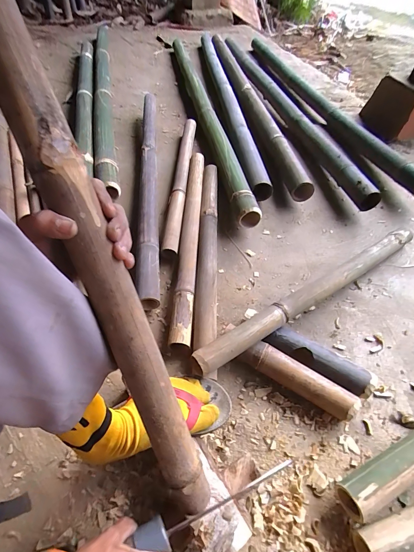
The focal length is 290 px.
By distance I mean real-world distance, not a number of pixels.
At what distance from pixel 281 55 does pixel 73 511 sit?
2108 millimetres

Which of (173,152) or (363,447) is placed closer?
(363,447)

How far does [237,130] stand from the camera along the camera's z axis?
1.059 metres

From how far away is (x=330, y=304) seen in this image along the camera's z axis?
0.684 metres

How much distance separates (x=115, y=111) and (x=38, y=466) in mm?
1343

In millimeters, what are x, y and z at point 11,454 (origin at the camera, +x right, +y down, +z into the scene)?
(-330, 300, 490)

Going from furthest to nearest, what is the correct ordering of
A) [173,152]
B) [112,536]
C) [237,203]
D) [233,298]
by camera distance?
[173,152]
[237,203]
[233,298]
[112,536]

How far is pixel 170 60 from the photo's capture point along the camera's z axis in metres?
1.754

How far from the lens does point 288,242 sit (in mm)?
796

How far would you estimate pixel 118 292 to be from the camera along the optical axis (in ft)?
0.931

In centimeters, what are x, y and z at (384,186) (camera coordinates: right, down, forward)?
(54.7, -27.6, 89.5)

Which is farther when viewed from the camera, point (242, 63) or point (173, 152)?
point (242, 63)

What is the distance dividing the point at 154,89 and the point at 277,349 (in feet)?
5.122

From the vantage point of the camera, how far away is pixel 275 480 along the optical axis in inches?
19.19

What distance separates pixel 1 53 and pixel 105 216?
0.460ft

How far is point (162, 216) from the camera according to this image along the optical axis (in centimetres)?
85.1

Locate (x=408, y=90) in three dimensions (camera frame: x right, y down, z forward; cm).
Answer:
(61.5, -56.5, 88.6)

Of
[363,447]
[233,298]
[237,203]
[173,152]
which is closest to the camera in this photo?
[363,447]

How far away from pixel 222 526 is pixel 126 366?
273mm

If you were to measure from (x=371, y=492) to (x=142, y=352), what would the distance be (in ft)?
1.361

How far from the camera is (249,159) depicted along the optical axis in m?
1.025

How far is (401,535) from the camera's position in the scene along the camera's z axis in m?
0.408

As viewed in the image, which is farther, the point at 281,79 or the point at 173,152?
the point at 281,79
